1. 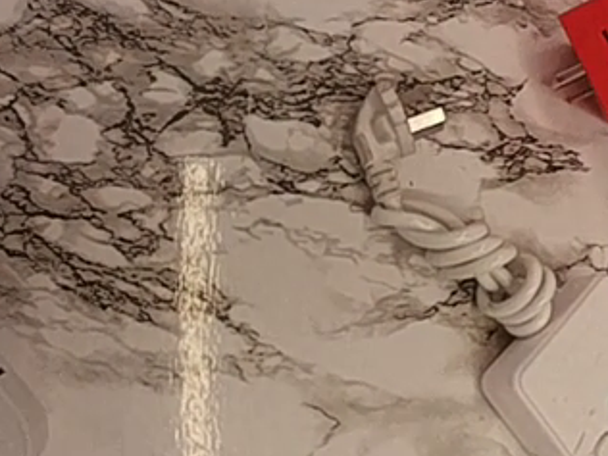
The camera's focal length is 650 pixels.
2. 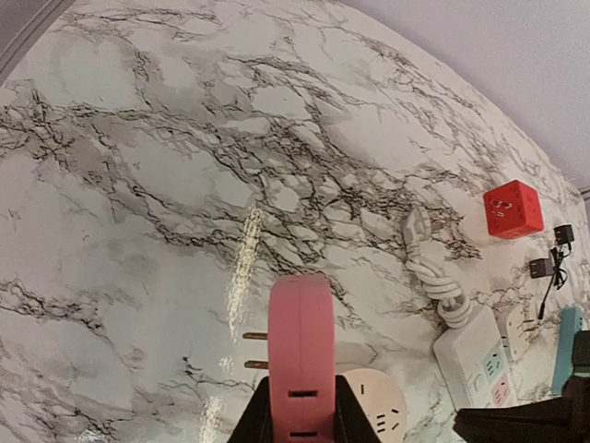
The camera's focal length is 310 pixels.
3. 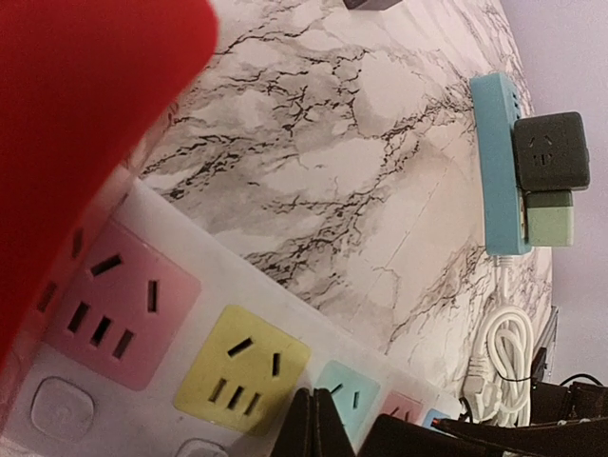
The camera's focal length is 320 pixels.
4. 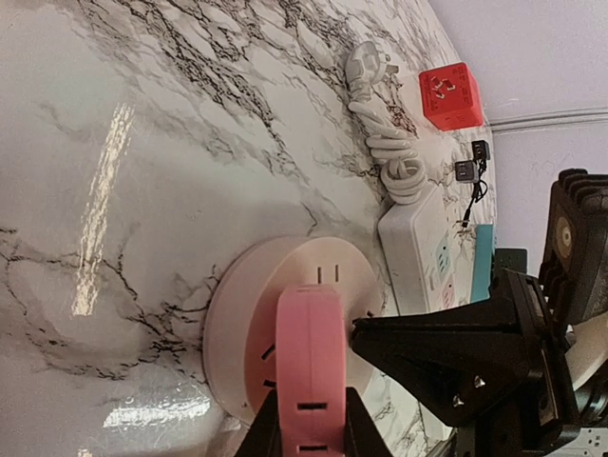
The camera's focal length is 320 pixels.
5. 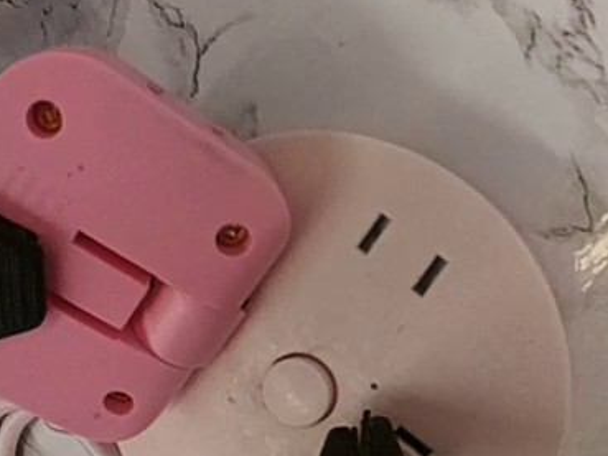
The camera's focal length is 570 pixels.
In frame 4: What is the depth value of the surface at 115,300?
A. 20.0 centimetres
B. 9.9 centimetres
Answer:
B
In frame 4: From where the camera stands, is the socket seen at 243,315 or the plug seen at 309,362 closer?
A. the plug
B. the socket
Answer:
A
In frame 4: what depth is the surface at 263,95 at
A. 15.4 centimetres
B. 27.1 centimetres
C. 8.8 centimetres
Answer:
A
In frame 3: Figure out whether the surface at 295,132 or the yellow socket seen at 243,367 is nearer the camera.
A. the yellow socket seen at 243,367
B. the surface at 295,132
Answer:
A
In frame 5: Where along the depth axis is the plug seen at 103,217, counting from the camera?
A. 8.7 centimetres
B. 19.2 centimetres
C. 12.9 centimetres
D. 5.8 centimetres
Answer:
A
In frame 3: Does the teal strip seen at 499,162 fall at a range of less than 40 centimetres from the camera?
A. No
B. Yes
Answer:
B
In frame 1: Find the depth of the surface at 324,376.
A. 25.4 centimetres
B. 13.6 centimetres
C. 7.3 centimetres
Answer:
A
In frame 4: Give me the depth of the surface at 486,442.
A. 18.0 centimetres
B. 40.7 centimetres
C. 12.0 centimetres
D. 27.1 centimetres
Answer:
C
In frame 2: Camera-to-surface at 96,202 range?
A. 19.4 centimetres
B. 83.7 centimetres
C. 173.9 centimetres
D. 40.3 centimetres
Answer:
A
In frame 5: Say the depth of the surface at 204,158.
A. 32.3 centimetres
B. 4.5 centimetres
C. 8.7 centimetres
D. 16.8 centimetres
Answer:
C
